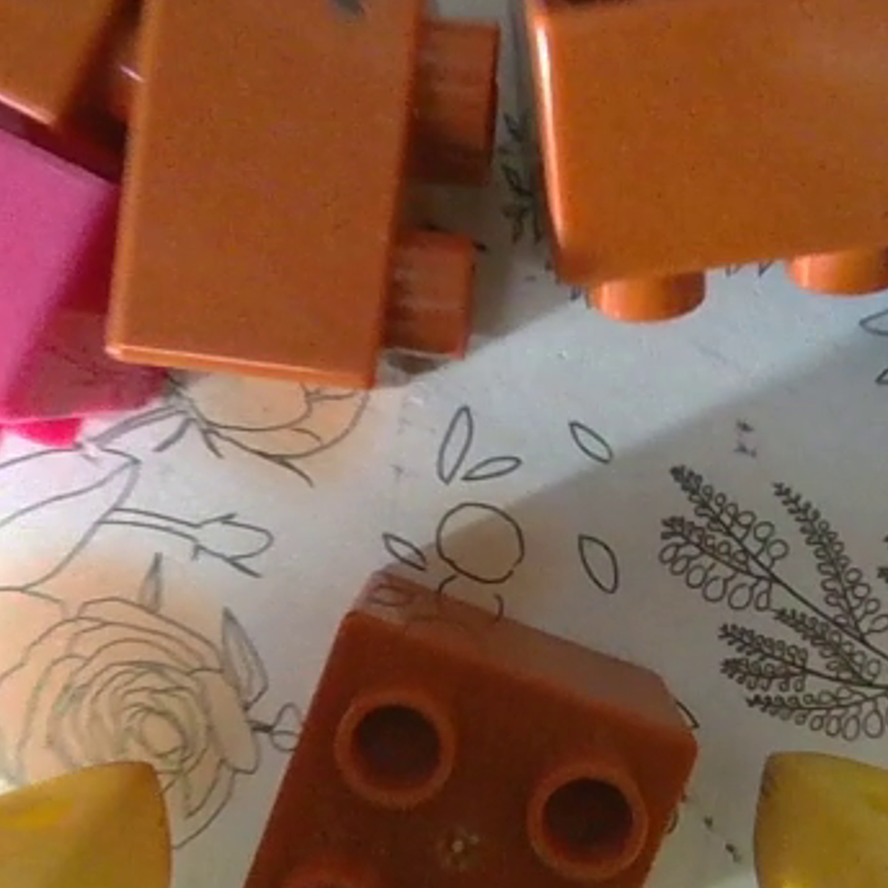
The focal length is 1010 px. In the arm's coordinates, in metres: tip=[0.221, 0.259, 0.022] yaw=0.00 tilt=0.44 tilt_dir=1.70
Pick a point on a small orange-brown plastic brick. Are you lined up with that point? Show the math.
Small orange-brown plastic brick: pixel (476, 804)
Spot straight below the gripper: (464, 811)
Gap right in the image ≈ 0.002 m
Gap up in the image ≈ 0.005 m
Image right, in the arm's axes = (cos(yaw), sin(yaw)) = (cos(0.00), sin(0.00)) = (1.000, 0.000)
Image up, in the arm's axes = (-sin(yaw), cos(yaw)) = (0.000, 1.000)
Move = gap right × image right + gap up × image up = 0.002 × (1.000, 0.000) + 0.005 × (0.000, 1.000) = (0.002, 0.005) m
New position = tip + move = (0.221, 0.259) + (0.002, 0.005) = (0.223, 0.264) m
Length of the move = √(0.002² + 0.005²) = 0.005 m
Lined up (within 0.02 m)? 0.005 < 0.02, so yes
